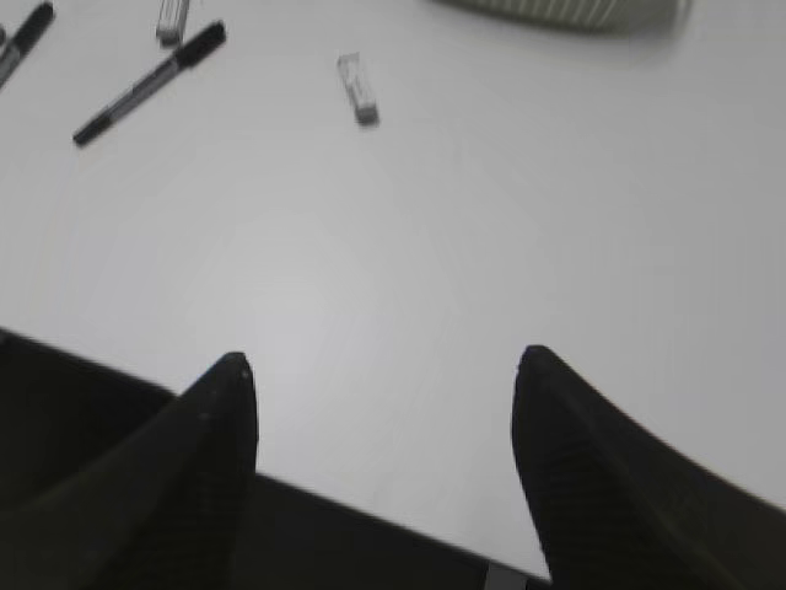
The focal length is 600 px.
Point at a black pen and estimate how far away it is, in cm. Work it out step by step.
Location: (211, 37)
Opposite edges: (75, 142), (224, 28)
Span in the image = √((224 - 75)² + (142 - 28)²) = 188 px
Physical span ≈ 13.5 cm
Distance = focal length · physical span / span in the image = 600 · 13.5 / 188 = 43.1 cm
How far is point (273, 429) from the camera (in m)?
0.330
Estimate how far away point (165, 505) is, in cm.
7.4
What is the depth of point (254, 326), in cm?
35.7
